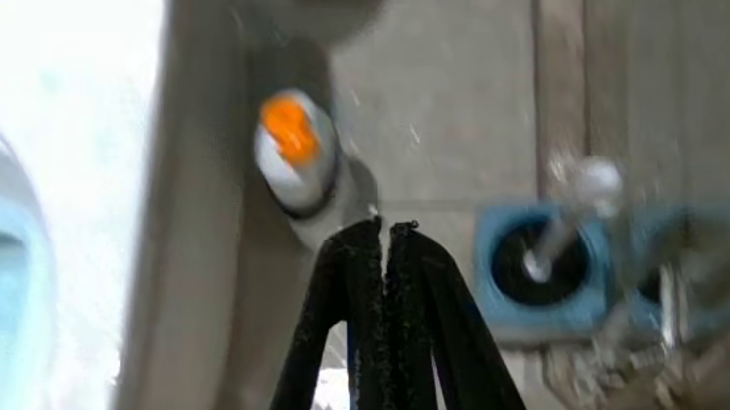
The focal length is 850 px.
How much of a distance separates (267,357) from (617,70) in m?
0.450

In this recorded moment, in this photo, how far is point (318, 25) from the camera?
0.973m

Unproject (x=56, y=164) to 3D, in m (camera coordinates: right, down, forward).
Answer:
(-0.186, -0.025, 0.501)

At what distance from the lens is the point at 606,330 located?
0.696 m

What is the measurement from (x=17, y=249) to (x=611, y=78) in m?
0.578

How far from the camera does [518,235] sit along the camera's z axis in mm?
711

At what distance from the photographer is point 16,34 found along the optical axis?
515 mm

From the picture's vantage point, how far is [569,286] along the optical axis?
695 millimetres

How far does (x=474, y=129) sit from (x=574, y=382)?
28.5cm

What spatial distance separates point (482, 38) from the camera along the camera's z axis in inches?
37.26

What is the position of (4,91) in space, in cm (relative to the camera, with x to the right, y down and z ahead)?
(-22.0, -6.9, 51.0)

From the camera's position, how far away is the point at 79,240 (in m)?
0.491

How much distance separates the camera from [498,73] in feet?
3.062

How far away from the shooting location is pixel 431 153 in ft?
3.015

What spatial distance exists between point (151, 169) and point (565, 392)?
48.0 cm

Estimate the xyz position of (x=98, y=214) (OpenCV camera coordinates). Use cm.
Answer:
(-15.8, 0.5, 49.3)
